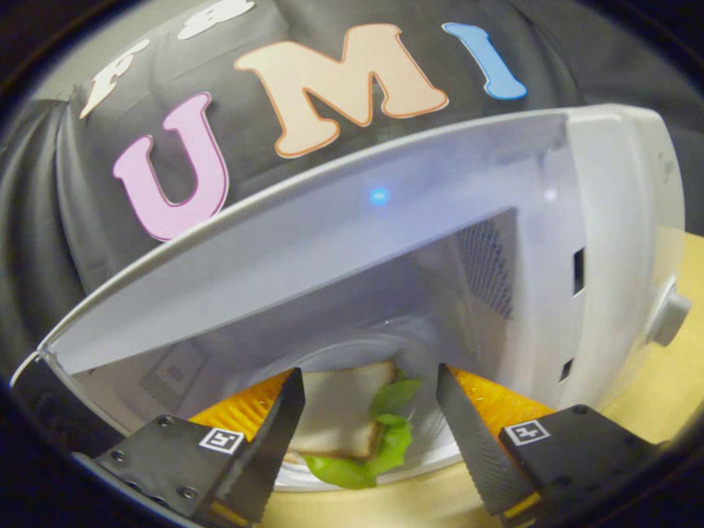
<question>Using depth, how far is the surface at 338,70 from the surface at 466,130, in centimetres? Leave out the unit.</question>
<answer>51.8</answer>
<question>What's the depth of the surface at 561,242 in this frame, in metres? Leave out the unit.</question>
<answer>0.081</answer>
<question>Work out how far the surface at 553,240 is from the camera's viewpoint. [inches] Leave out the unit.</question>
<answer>3.2</answer>
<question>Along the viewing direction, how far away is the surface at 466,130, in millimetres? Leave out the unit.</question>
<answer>61</answer>
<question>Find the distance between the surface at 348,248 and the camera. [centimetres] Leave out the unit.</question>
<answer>7.3</answer>
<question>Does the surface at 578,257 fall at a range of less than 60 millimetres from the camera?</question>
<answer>No.</answer>
